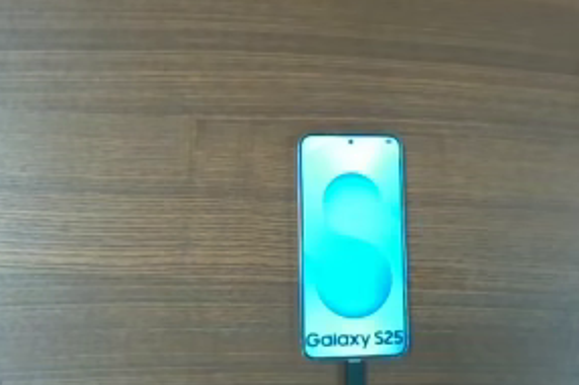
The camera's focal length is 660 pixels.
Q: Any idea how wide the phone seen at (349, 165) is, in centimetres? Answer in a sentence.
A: The true width of the phone seen at (349, 165) is 7.0 centimetres.
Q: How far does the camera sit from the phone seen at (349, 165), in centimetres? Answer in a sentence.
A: Seen from the camera, the phone seen at (349, 165) lies at a depth of 43.7 centimetres.
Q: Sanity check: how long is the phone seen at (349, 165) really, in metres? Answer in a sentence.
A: The actual length of the phone seen at (349, 165) is close to 0.144 metres.
